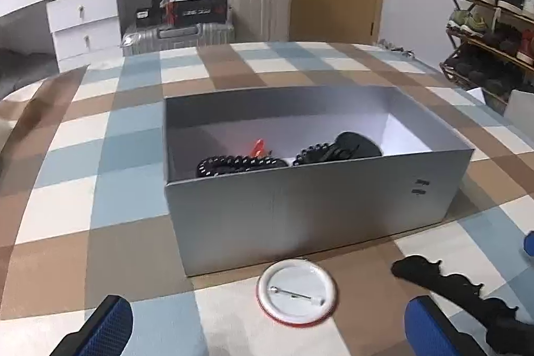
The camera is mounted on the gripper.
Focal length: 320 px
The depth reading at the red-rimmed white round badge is seven inches.
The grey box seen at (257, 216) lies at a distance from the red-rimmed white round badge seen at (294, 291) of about two inches.
